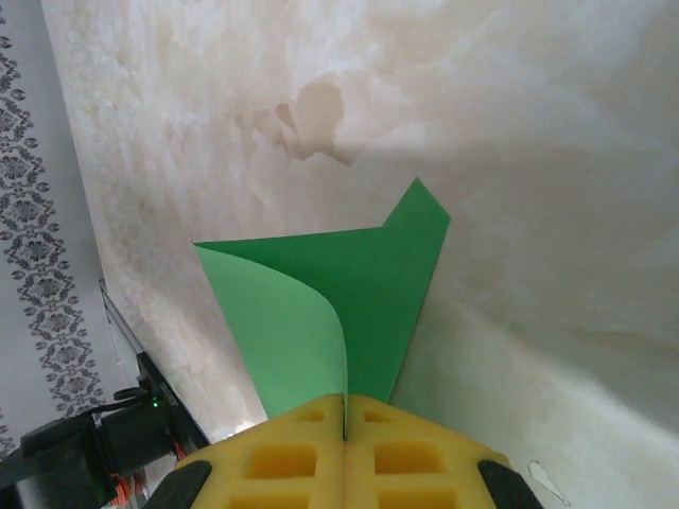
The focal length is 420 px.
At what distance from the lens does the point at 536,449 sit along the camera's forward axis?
4.24 inches

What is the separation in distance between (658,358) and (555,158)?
0.146 feet

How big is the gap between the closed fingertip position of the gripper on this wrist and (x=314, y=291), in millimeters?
34

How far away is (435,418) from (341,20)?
12.7 centimetres

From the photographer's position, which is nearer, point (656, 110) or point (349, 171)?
point (656, 110)

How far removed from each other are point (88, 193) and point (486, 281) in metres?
0.565

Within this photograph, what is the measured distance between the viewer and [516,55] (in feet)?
0.287

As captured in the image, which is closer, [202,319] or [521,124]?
[521,124]

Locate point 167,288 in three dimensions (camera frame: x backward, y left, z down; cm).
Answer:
(-35.1, 14.6, 2.5)

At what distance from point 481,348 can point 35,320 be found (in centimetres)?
70.0

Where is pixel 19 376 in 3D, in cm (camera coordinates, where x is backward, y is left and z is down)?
(-62.1, 48.1, 17.7)

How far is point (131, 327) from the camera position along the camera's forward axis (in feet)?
1.752

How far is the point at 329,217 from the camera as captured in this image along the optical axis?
0.499ft

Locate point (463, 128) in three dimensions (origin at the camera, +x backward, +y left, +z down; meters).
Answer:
(-0.101, -0.030, -0.032)

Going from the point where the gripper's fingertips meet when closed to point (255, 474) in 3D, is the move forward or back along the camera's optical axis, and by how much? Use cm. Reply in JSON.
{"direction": "back", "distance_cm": 2.5}

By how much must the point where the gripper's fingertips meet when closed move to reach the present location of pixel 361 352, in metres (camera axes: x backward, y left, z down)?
(-0.026, -0.006, -0.009)

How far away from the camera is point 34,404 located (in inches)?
25.49

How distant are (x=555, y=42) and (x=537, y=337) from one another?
0.211 feet

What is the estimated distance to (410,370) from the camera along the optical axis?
0.139 m

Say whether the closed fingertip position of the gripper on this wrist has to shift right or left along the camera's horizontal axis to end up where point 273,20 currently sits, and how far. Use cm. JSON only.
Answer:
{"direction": "left", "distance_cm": 2.4}

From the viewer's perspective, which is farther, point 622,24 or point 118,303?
point 118,303

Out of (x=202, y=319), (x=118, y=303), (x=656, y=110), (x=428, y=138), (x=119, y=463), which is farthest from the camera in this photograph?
(x=118, y=303)

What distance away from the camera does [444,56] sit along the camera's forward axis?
0.101 metres

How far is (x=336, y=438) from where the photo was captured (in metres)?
0.071

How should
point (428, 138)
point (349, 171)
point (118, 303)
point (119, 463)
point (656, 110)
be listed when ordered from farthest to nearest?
point (118, 303)
point (119, 463)
point (349, 171)
point (428, 138)
point (656, 110)

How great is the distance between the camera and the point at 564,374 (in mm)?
97
